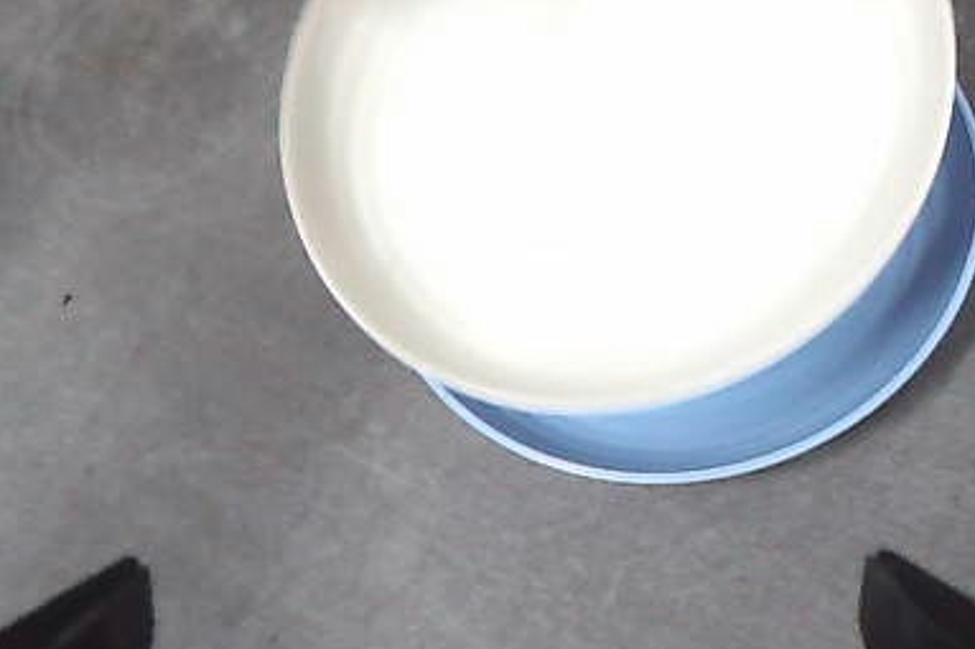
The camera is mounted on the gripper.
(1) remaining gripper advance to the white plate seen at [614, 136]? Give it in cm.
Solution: 26.7 centimetres.
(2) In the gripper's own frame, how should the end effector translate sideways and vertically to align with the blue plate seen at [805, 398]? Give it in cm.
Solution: It's 9.2 centimetres right and 7.9 centimetres down.
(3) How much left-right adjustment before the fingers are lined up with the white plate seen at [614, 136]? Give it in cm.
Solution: Maybe 3.5 centimetres right.
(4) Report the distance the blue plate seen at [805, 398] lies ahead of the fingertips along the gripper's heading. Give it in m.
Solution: Estimated 0.216 metres.
